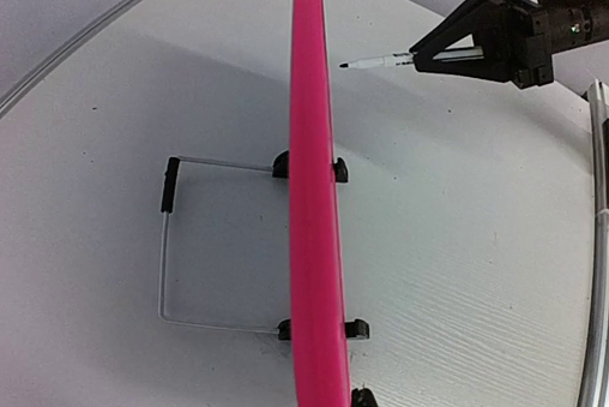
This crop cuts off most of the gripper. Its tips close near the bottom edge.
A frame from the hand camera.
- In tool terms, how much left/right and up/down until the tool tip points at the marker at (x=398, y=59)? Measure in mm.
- 44 millimeters to the right and 51 millimeters up.
